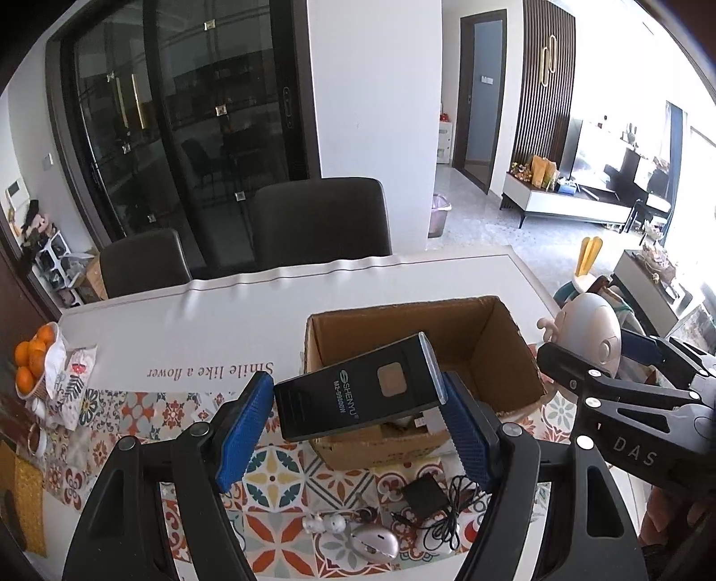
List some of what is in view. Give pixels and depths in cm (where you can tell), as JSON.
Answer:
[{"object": "open cardboard box", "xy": [501, 340], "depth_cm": 30.2}, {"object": "black shaver", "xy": [358, 396], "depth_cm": 9.1}, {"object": "computer mouse", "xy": [374, 543]}, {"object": "patterned tablecloth", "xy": [134, 416], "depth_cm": 34.9}]

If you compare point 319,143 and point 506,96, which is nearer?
point 319,143

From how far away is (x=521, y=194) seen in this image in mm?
1919

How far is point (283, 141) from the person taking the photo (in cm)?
116.9

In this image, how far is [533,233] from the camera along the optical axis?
2031mm

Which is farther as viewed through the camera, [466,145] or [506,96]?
[466,145]

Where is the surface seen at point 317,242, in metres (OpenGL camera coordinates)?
(-0.103, 0.169, -0.740)

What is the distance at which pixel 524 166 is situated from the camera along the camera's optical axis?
1884 mm

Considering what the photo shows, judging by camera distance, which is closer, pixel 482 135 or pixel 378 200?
pixel 378 200

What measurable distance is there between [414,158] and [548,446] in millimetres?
1442

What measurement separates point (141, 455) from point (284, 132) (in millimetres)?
1410

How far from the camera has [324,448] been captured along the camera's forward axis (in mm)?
203

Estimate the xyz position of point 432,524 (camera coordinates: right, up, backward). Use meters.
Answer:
(0.090, -0.254, -0.233)

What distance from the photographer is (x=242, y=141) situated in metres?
1.132

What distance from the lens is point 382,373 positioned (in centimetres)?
9.2

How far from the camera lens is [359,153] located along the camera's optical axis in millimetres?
1193

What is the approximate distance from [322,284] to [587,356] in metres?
0.499

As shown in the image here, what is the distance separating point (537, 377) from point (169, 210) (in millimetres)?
1836
